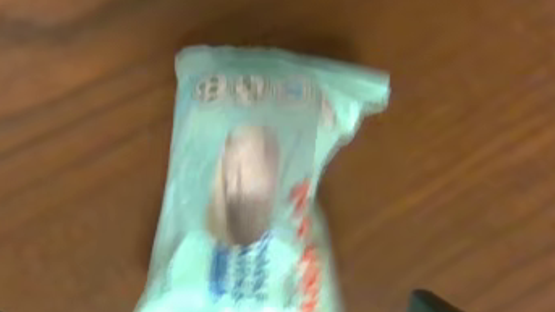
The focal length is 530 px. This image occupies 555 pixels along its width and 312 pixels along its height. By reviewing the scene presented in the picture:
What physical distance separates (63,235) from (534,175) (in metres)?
0.195

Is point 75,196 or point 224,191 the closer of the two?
point 224,191

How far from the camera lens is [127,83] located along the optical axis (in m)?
0.224

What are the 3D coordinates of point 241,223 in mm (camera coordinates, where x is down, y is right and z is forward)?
(23, -13, 178)

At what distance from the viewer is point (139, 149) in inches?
8.74

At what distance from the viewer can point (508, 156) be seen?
0.740 ft

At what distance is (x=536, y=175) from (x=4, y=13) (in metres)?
0.238

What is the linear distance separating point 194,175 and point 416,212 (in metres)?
0.095

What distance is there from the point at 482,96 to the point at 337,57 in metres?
0.060

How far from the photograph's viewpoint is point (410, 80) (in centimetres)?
22.7

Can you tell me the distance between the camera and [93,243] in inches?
8.60

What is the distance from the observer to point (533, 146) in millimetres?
226

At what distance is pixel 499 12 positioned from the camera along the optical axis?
23.0 cm

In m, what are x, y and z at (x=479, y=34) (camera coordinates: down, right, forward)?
(-0.050, 0.081, 0.229)

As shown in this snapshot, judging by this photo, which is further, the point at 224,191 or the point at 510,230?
the point at 510,230

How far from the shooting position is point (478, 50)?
228 millimetres

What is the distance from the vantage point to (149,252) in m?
0.218

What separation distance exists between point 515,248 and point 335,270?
7.0 centimetres

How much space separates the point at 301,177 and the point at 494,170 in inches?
3.49

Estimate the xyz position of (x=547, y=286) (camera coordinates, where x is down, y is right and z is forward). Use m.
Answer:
(0.051, 0.103, 0.222)
